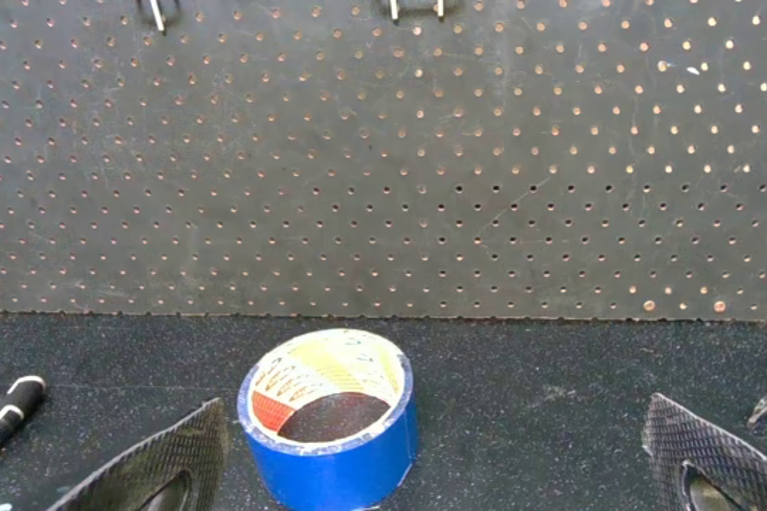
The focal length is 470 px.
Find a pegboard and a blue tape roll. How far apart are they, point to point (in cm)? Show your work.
Pegboard: at (563, 158), depth: about 31.6 cm
Blue tape roll: at (340, 474), depth: about 21.9 cm
Gap in the image plane: about 21.6 cm
Depth gap = 31.6 - 21.9 = 9.7 cm
Distance = sqrt(gap in the image plane^2 + depth gap^2) = sqrt(21.6^2 + 9.7^2) = 23.7 cm
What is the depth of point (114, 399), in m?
0.309
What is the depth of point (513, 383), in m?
0.307
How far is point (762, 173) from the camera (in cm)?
31.1
